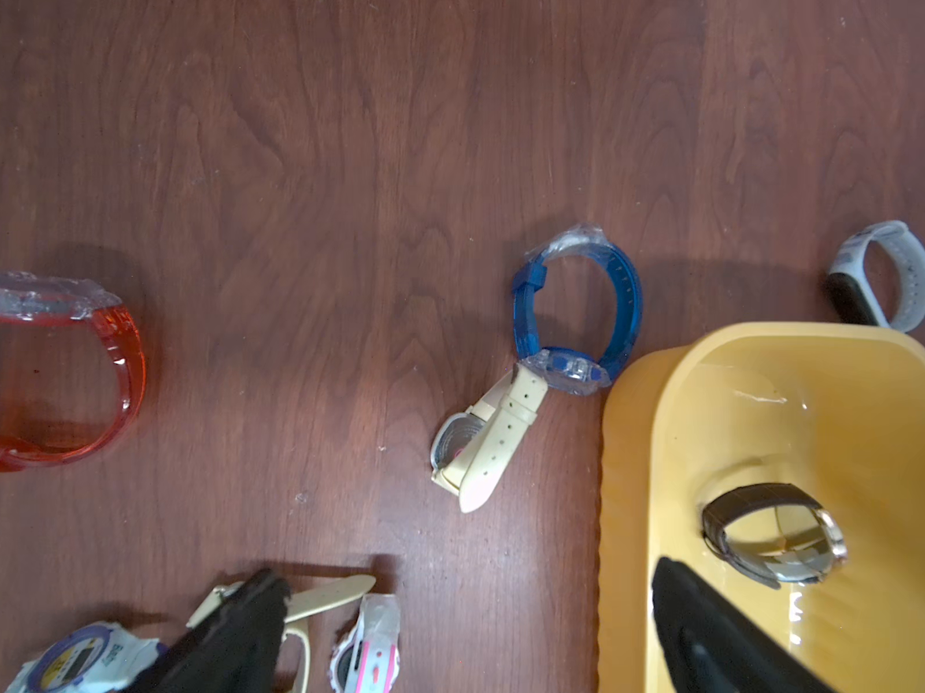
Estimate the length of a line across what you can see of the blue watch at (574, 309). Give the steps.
True size ~ 6.8 cm
Opposite edges: (513, 311), (642, 308)
Size in the image = sqrt((642 - 513)**2 + (311 - 308)**2) = 129 px
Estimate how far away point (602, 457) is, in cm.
22.2
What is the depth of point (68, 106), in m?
0.176
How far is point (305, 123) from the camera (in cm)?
19.4
